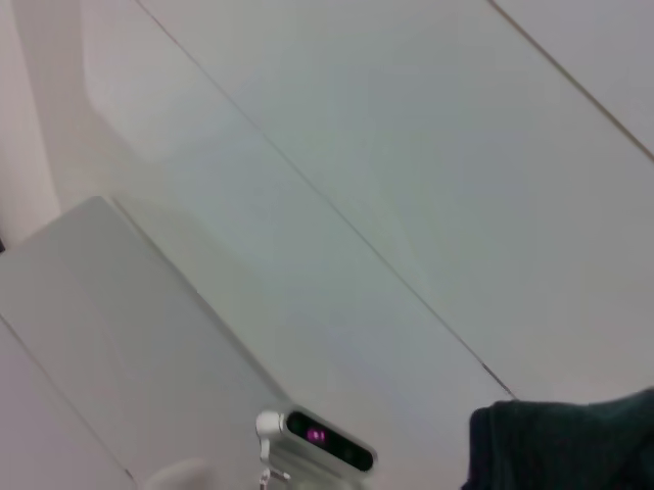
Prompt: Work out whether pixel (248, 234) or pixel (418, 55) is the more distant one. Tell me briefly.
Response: It's pixel (248, 234).

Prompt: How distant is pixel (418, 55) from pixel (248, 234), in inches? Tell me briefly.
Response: Approximately 20.0 inches.

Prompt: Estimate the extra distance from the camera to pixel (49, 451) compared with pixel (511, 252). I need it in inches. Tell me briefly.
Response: My estimate is 24.3 inches.

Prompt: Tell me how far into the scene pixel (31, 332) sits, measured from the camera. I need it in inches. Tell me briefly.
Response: 50.3 inches, roughly.

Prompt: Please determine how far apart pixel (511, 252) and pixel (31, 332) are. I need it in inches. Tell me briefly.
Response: It's about 41.6 inches.

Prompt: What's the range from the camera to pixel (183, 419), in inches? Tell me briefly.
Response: The camera is 50.7 inches from pixel (183, 419).

